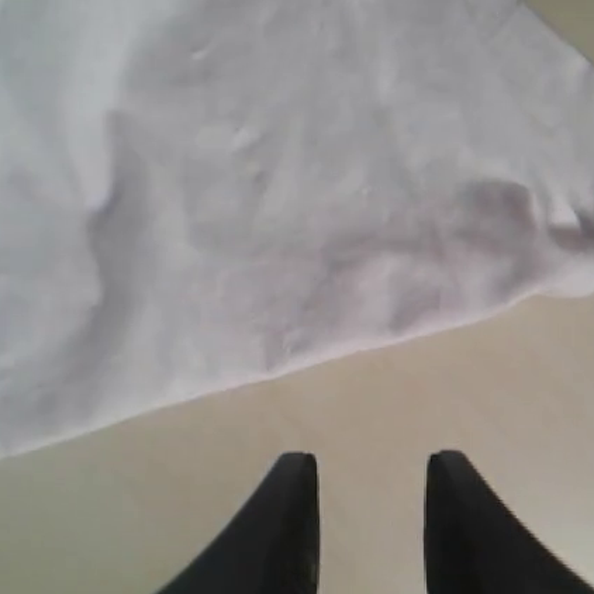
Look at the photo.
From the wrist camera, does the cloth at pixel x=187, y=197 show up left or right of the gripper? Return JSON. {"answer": "left"}
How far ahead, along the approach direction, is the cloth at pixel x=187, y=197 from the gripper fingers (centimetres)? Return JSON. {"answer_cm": 13.9}
